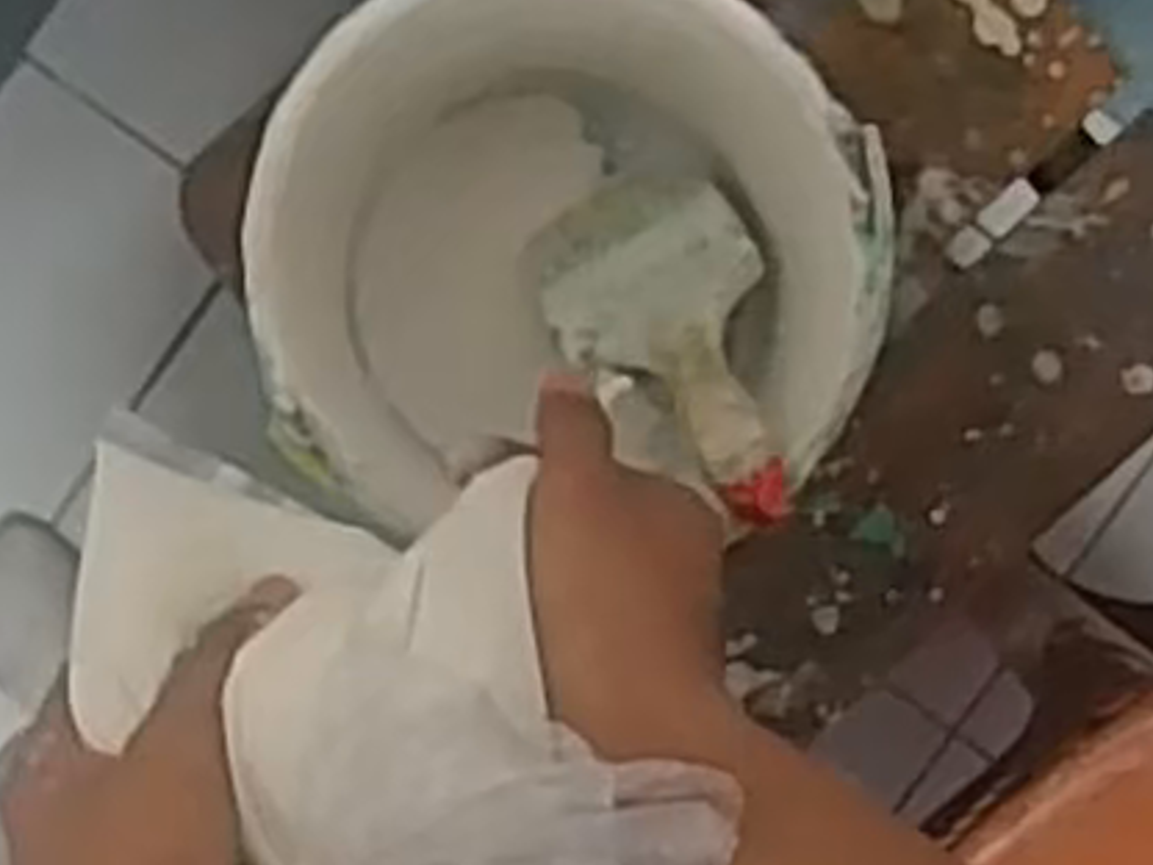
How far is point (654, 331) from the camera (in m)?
0.65
